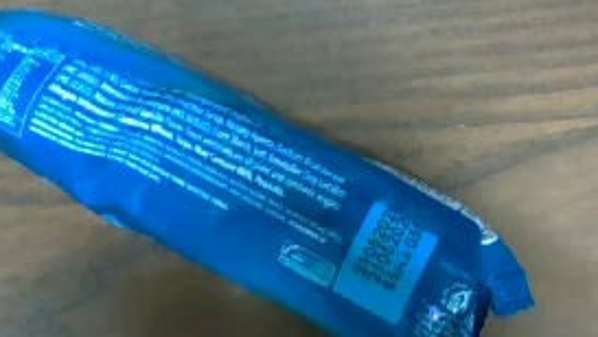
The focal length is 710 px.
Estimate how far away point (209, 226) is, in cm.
17.5
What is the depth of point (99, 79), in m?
0.181
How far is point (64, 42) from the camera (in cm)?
18.6
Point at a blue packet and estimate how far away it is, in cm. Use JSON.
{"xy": [329, 233], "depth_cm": 16.5}
